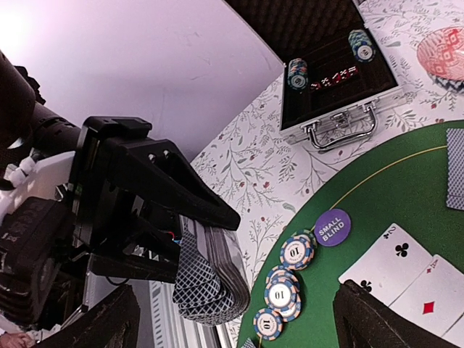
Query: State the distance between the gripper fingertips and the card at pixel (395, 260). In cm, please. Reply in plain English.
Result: The separation between the fingertips and the card at pixel (395, 260) measures 19.0 cm.
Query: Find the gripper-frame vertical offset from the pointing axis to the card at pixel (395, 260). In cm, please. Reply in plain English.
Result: The gripper's vertical error to the card at pixel (395, 260), expressed in its own frame, is 7.4 cm down.
